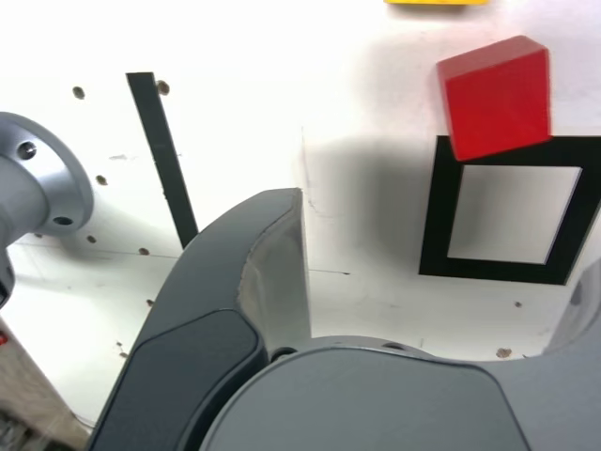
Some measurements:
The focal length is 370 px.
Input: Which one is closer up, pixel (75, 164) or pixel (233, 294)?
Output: Pixel (233, 294).
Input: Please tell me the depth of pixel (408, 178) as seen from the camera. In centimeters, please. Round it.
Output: About 23 cm.
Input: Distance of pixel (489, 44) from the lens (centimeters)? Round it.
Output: About 18 cm.
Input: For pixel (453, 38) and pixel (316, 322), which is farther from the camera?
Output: Pixel (316, 322).
